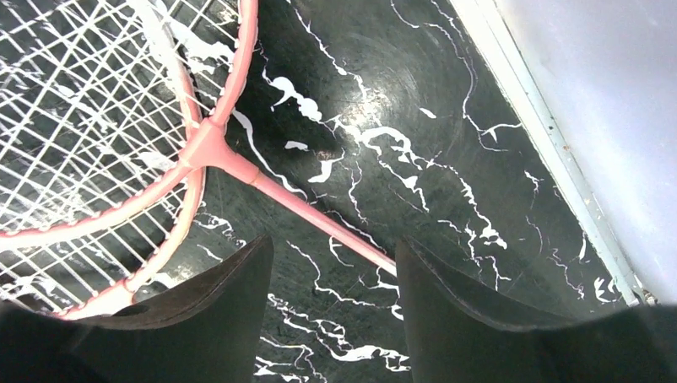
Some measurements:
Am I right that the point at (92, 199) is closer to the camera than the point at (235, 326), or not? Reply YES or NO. NO
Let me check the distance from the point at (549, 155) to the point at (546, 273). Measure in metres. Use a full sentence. From the point at (549, 155) to the point at (546, 273) it is 0.097 meters.
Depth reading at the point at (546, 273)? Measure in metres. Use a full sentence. The photo places the point at (546, 273) at a depth of 0.264 meters.
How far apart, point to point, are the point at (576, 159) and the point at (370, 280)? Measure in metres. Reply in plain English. Straight-line distance, the point at (576, 159) to the point at (370, 280): 0.148 meters.
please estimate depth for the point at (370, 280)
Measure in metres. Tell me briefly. The camera depth at the point at (370, 280) is 0.235 meters.
